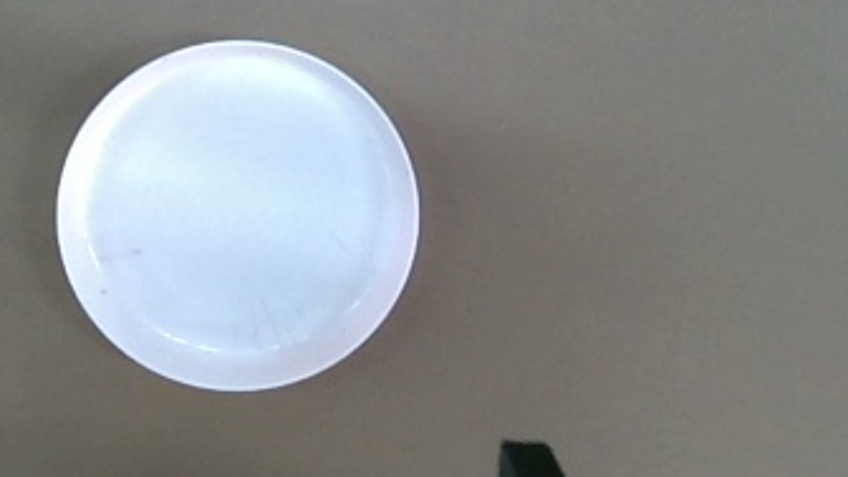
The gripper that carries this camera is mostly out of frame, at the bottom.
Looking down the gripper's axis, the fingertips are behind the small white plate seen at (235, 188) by 0.348 metres.
